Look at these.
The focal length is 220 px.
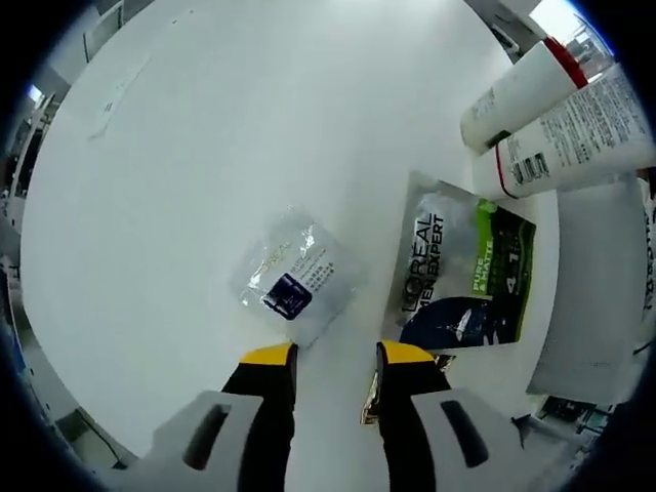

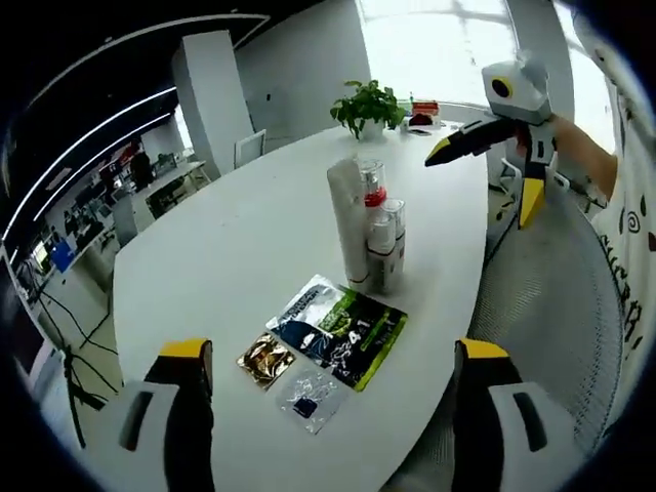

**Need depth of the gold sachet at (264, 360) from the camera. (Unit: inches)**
The camera sees the gold sachet at (264, 360) at a depth of 9.6 inches.

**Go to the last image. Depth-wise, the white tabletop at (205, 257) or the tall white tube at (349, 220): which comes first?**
Between the white tabletop at (205, 257) and the tall white tube at (349, 220), the one that comes first in depth is the tall white tube.

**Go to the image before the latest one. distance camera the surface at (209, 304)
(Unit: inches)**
The photo places the surface at (209, 304) at a depth of 4.6 inches.

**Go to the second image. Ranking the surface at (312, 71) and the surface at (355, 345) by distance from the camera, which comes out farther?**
Of the surface at (312, 71) and the surface at (355, 345), the camera is farther from the surface at (312, 71).

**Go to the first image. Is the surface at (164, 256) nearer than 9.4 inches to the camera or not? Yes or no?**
Yes

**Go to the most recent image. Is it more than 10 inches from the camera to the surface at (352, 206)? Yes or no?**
No

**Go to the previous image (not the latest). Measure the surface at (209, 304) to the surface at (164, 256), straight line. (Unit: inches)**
The segment joining the surface at (209, 304) and the surface at (164, 256) has a length of 1.9 inches.

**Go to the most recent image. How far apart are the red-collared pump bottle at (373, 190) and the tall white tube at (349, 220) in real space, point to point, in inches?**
In the real scene, the red-collared pump bottle at (373, 190) and the tall white tube at (349, 220) are separated by 2.5 inches, point to point.

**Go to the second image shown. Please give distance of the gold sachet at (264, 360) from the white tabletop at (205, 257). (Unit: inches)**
The direct distance between the gold sachet at (264, 360) and the white tabletop at (205, 257) works out to 12.5 inches.

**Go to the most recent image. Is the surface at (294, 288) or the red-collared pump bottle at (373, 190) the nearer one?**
Comparing the surface at (294, 288) with the red-collared pump bottle at (373, 190), the nearer to the camera is the red-collared pump bottle at (373, 190).

